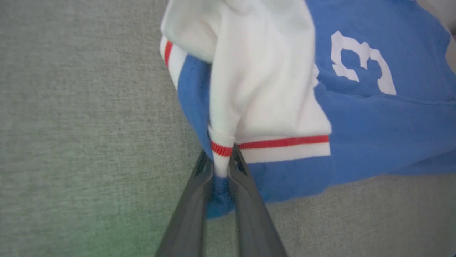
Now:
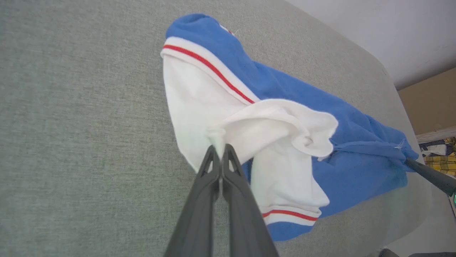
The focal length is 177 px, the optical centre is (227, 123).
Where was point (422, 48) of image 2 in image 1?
out of view
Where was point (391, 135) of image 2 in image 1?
out of view
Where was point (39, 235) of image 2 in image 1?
out of view
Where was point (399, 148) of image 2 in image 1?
out of view
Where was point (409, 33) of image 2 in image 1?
out of view
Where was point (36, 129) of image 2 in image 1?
out of view
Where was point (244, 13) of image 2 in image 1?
out of view
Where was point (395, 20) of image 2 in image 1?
out of view
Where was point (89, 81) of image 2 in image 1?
out of view
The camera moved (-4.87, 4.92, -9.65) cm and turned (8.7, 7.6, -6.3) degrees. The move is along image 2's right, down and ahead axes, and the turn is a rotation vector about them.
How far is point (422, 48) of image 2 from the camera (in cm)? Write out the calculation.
In image 1: out of view, so can't triangulate
Estimated depth ~ 69.8 cm
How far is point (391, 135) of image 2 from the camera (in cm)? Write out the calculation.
In image 1: out of view, so can't triangulate
Estimated depth ~ 30.3 cm
